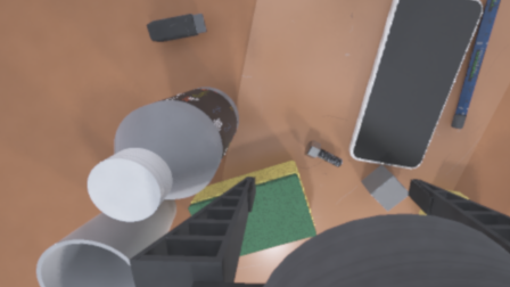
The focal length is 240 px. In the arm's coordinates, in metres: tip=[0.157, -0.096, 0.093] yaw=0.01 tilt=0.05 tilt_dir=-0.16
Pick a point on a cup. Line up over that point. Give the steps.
Cup: pixel (97, 268)
Spot straight below the gripper: (313, 149)
Offset right in the picture ≈ -0.196 m
Offset up in the picture ≈ -0.092 m
Picture right, in the arm's axes = (cos(yaw), sin(yaw)) = (cos(0.01), sin(0.01)) = (1.000, 0.010)
Picture up, in the arm's axes = (-sin(yaw), cos(yaw)) = (-0.010, 1.000)
Move = offset right · picture right + offset up · picture up = -0.196 · (1.000, 0.010) + (-0.092) · (-0.010, 1.000) = (-0.195, -0.094) m
Goal = tip + move = (0.157, -0.096) + (-0.195, -0.094) = (-0.038, -0.190) m
Distance to move = √((-0.195)² + (-0.094)²) = 0.216 m
Lined up already (within 0.02 m)? 0.216 ≥ 0.02, so no
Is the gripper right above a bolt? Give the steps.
Bolt: pixel (325, 154)
Spot straight below the gripper: (313, 149)
Offset right in the picture ≈ 0.012 m
Offset up in the picture ≈ -0.007 m
Picture right, in the arm's axes = (cos(yaw), sin(yaw)) = (cos(0.01), sin(0.01)) = (1.000, 0.010)
Picture up, in the arm's axes = (-sin(yaw), cos(yaw)) = (-0.010, 1.000)
Move = offset right · picture right + offset up · picture up = 0.012 · (1.000, 0.010) + (-0.007) · (-0.010, 1.000) = (0.012, -0.007) m
Goal = tip + move = (0.157, -0.096) + (0.012, -0.007) = (0.169, -0.103) m
Distance to move = √(0.012² + (-0.007)²) = 0.014 m
Lined up (within 0.02 m)? 0.014 < 0.02, so yes
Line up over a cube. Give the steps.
Cube: pixel (385, 188)
Spot straight below the gripper: (313, 149)
Offset right in the picture ≈ 0.069 m
Offset up in the picture ≈ -0.036 m
Picture right, in the arm's axes = (cos(yaw), sin(yaw)) = (cos(0.01), sin(0.01)) = (1.000, 0.010)
Picture up, in the arm's axes = (-sin(yaw), cos(yaw)) = (-0.010, 1.000)
Move = offset right · picture right + offset up · picture up = 0.069 · (1.000, 0.010) + (-0.036) · (-0.010, 1.000) = (0.069, -0.035) m
Goal = tip + move = (0.157, -0.096) + (0.069, -0.035) = (0.226, -0.131) m
Distance to move = √(0.069² + (-0.035)²) = 0.077 m
Lined up already (within 0.02 m)? 0.077 ≥ 0.02, so no
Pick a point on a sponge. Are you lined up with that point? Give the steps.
Sponge: pixel (271, 207)
Spot straight below the gripper: (313, 149)
Offset right in the picture ≈ -0.042 m
Offset up in the picture ≈ -0.051 m
Picture right, in the arm's axes = (cos(yaw), sin(yaw)) = (cos(0.01), sin(0.01)) = (1.000, 0.010)
Picture up, in the arm's axes = (-sin(yaw), cos(yaw)) = (-0.010, 1.000)
Move = offset right · picture right + offset up · picture up = -0.042 · (1.000, 0.010) + (-0.051) · (-0.010, 1.000) = (-0.041, -0.051) m
Goal = tip + move = (0.157, -0.096) + (-0.041, -0.051) = (0.116, -0.147) m
Distance to move = √((-0.041)² + (-0.051)²) = 0.065 m
Lined up (within 0.02 m)? 0.065 ≥ 0.02, so no
